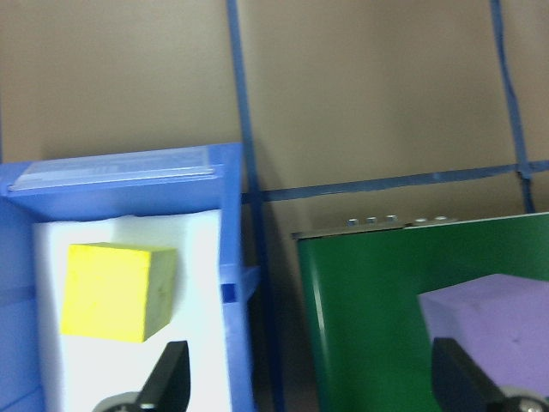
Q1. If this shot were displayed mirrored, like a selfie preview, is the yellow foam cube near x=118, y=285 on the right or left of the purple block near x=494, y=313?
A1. right

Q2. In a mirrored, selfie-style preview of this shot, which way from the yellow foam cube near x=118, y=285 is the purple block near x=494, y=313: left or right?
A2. left

